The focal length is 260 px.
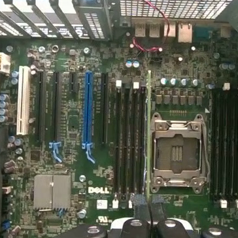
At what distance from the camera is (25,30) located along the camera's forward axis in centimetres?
30.6

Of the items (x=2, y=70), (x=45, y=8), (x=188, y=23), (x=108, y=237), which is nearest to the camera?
(x=108, y=237)

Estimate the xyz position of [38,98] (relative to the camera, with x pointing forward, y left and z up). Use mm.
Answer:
(330, 101, 26)

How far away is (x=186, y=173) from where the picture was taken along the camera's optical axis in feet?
1.074

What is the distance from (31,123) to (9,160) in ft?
0.178

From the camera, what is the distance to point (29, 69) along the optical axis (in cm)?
33.0

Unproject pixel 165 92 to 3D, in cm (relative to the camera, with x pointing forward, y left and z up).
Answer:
(33.0, -6.0, 3.4)

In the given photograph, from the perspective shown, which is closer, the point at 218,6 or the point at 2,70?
the point at 218,6

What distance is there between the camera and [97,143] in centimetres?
33.6

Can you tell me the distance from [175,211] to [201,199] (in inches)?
1.50

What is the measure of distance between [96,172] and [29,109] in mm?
118

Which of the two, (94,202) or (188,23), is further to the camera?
(94,202)

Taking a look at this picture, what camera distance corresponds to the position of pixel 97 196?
33.7 centimetres

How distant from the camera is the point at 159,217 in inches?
4.37

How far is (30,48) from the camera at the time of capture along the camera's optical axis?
1.107ft

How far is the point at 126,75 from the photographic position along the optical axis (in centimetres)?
33.3

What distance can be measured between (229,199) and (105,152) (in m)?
0.169

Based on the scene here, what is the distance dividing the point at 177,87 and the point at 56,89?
15.5 cm

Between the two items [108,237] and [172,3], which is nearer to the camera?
[108,237]

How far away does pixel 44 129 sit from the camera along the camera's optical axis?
338 mm

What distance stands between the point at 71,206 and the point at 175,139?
0.520 ft

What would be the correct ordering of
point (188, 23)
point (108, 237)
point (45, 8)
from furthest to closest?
point (188, 23) > point (45, 8) > point (108, 237)

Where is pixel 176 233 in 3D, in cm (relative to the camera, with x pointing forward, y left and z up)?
(9.4, -2.1, -4.1)
